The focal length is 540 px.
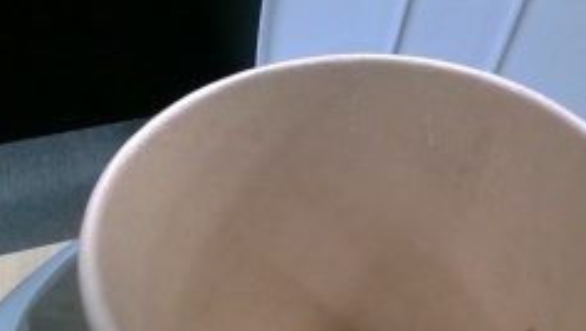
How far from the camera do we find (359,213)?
120 millimetres

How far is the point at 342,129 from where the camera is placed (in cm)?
10.3

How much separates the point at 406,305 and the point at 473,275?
0.096 feet

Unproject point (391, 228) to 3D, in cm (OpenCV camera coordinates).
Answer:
(2.2, 1.4, 12.1)

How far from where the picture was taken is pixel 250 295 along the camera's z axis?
0.121 meters

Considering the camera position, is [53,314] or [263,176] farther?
[263,176]

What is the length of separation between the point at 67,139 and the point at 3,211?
0.294 metres

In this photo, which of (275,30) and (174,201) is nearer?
(174,201)

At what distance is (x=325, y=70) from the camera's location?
9.5cm

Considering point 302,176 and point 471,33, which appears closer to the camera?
point 302,176

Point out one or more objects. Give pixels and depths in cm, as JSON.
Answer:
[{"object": "raised bin lid", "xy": [542, 28], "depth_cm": 14.9}, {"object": "cup", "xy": [369, 287], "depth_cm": 13.6}]

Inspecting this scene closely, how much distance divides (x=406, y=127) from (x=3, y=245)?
1453mm

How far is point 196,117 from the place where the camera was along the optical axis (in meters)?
0.088

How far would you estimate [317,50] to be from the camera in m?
0.196

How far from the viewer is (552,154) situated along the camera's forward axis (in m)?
0.083

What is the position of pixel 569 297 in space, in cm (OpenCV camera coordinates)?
(4.3, 2.1, 8.1)

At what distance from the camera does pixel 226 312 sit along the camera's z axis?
11.4cm

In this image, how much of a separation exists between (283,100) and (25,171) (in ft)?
5.249
